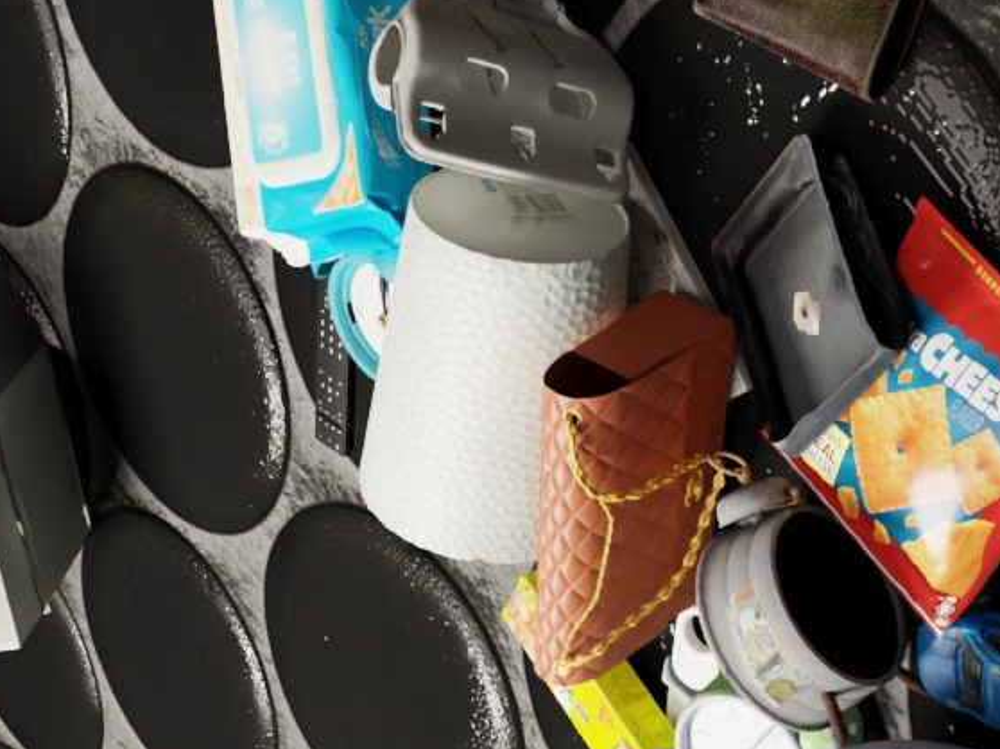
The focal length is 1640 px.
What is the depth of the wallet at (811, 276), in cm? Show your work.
Edge pixels: (806, 137), (784, 455)
True span across the line of sight ≈ 14.1 cm
Span in the image = √((806 - 784)² + (455 - 137)²) = 319 px
Depth = focal length × true span / span in the image = 1640 × 14.1 / 319 = 72.5 cm
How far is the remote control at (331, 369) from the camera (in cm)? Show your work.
Edge pixels: (331, 281), (326, 445)
True span across the line of sight ≈ 10.2 cm
Span in the image = √((331 - 326)² + (445 - 281)²) = 164 px
Depth = focal length × true span / span in the image = 1640 × 10.2 / 164 = 102.0 cm
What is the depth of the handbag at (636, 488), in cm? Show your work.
Edge pixels: (651, 295), (631, 656)
True span across the line of sight ≈ 17.5 cm
Span in the image = √((651 - 631)² + (656 - 295)²) = 362 px
Depth = focal length × true span / span in the image = 1640 × 17.5 / 362 = 79.3 cm
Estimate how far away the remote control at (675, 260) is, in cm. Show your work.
Edge pixels: (625, 152), (750, 390)
True span across the line of sight ≈ 13.3 cm
Span in the image = √((750 - 625)² + (390 - 152)²) = 269 px
Depth = focal length × true span / span in the image = 1640 × 13.3 / 269 = 81.1 cm
